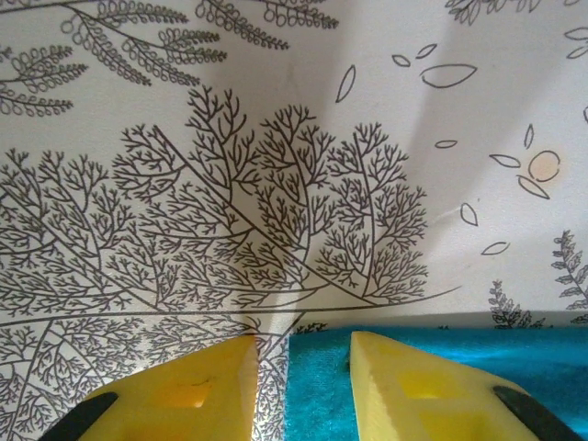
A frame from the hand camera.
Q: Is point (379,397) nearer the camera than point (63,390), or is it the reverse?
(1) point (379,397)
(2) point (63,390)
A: (1) point (379,397)
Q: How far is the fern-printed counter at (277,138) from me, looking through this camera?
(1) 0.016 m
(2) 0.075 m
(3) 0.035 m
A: (2) 0.075 m
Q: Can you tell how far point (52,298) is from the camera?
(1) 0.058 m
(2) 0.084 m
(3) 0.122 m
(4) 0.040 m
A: (2) 0.084 m
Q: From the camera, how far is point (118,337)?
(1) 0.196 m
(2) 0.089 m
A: (2) 0.089 m
